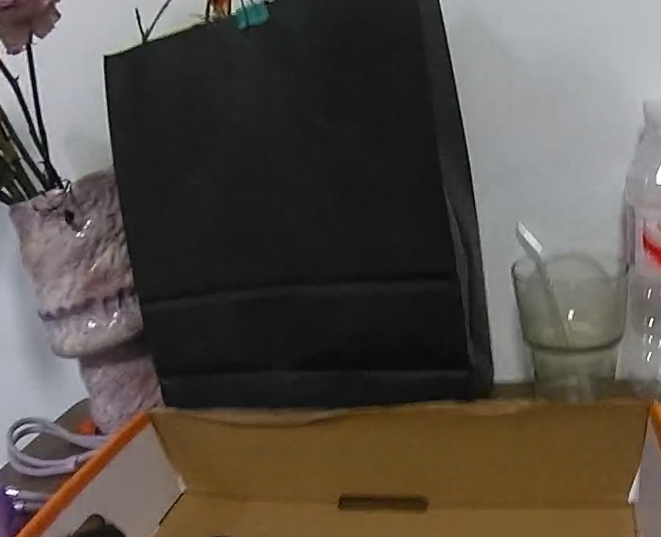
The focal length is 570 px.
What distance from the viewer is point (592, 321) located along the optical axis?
0.382 m

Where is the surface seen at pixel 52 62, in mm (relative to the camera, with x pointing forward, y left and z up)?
(553, 309, 242)

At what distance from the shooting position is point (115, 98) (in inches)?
16.10

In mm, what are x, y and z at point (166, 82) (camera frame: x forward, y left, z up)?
(397, 122, 140)

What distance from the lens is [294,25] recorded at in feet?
1.158

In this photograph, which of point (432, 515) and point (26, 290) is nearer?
point (432, 515)

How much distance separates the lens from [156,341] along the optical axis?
44.8cm

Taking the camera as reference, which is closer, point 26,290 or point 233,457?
point 233,457

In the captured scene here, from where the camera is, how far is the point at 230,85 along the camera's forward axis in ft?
1.251

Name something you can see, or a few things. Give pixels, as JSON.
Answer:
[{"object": "glass", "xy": [571, 323]}]

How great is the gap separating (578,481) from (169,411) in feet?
0.881

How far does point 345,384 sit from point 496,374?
14.2 centimetres

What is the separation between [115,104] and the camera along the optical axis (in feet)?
1.347

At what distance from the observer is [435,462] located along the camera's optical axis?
1.022 ft

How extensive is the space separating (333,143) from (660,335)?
268 mm

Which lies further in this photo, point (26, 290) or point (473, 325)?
point (26, 290)

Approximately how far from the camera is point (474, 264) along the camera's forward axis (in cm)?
38.9

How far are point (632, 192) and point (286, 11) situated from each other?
0.867 feet
